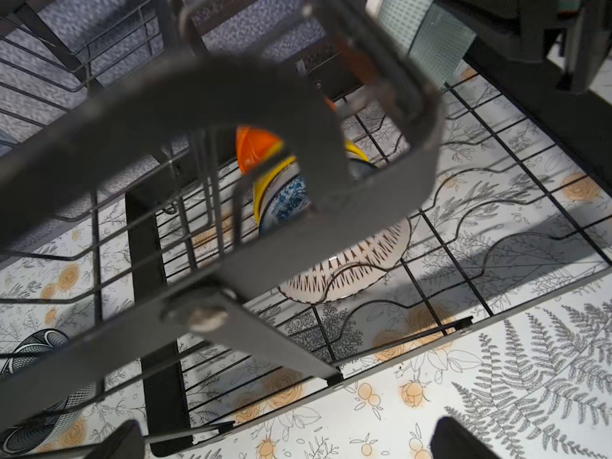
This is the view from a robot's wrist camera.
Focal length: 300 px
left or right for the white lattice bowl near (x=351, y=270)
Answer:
Right, as far as I can tell.
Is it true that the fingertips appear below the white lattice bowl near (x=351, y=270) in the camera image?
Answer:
Yes.
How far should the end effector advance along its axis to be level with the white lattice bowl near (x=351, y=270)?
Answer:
Around 18.5 centimeters to go.
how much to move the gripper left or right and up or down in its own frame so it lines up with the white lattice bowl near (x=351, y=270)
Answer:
Move the gripper 6.3 centimeters to the right and 4.4 centimeters down.
